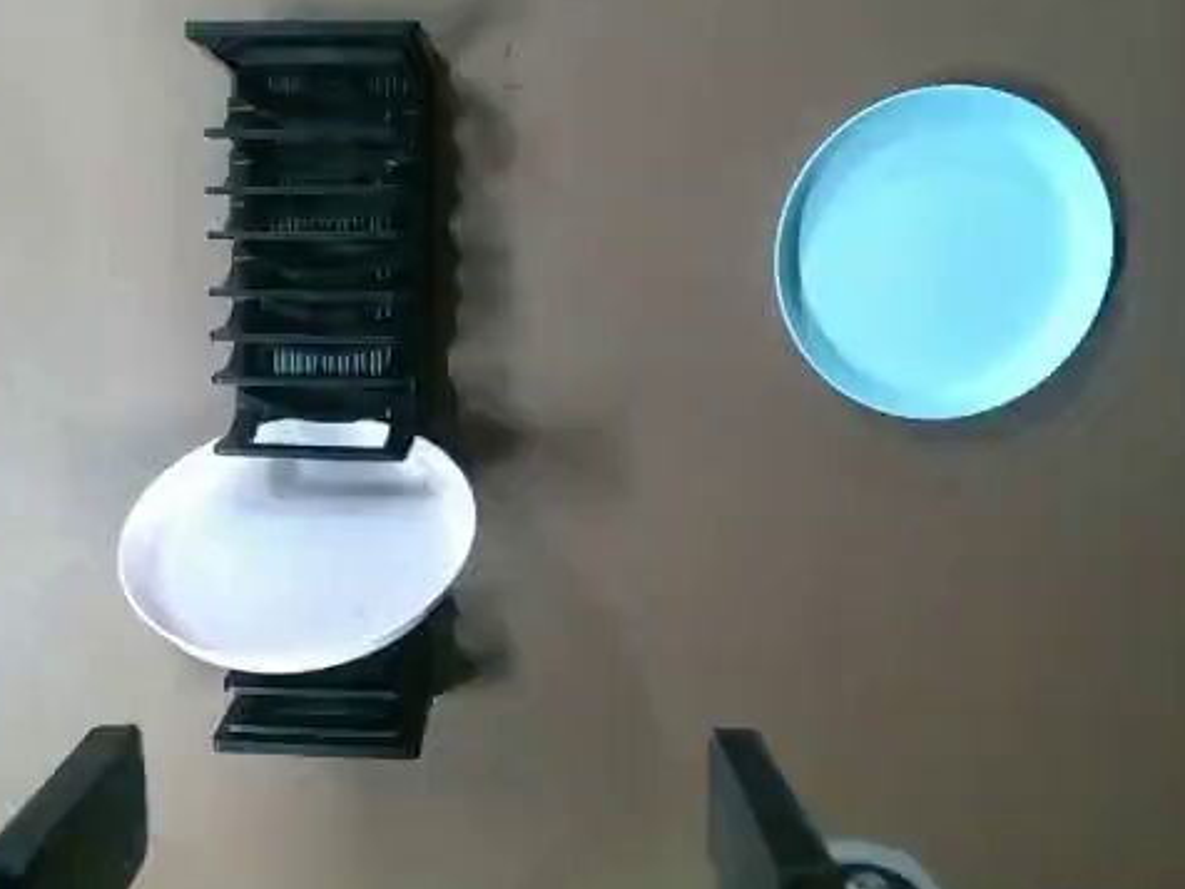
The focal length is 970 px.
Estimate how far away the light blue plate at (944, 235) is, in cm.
51.7
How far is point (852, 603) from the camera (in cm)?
59.0
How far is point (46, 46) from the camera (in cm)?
56.7
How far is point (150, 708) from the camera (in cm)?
63.2
